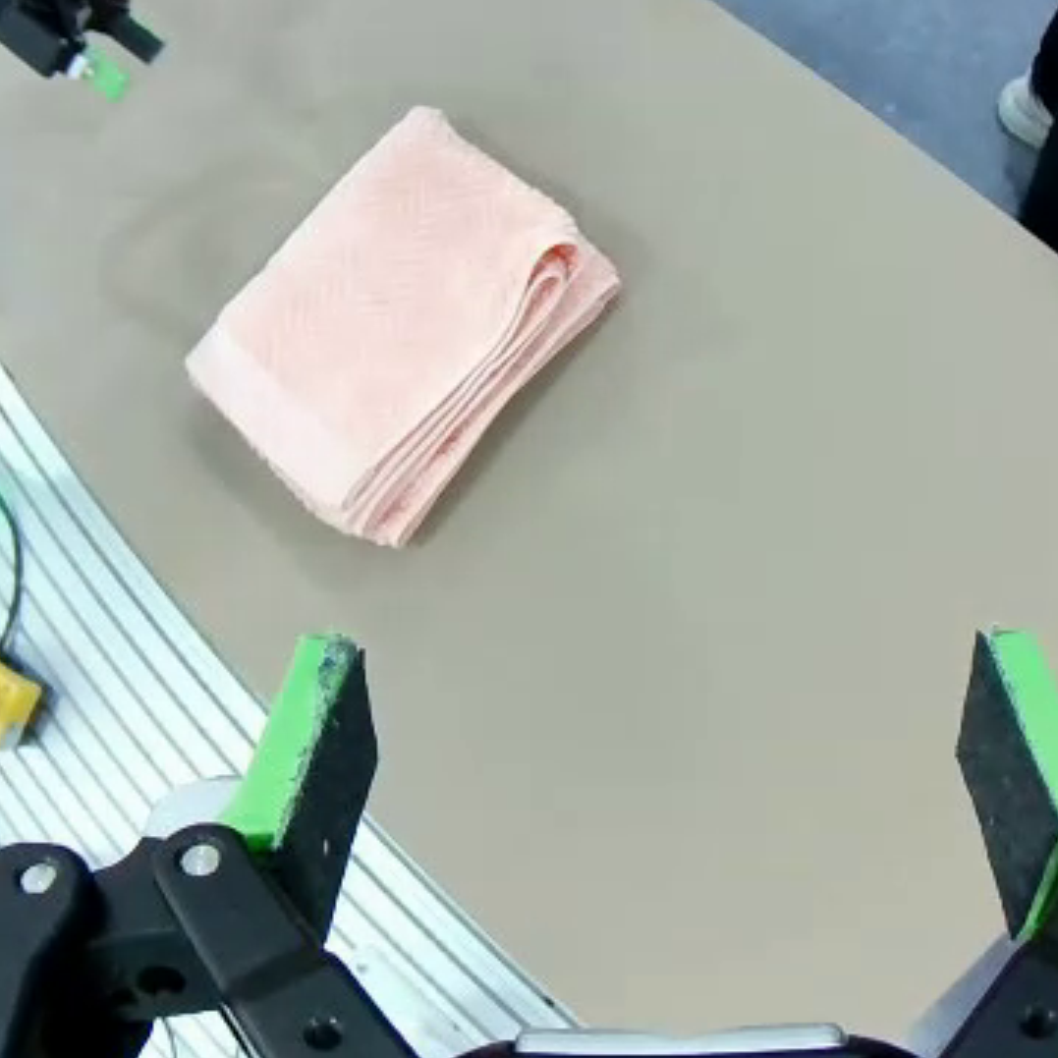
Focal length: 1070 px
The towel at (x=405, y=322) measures 25 centimeters across.
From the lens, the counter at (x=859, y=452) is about 69 centimeters away.
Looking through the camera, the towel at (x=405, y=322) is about 69 centimeters away.
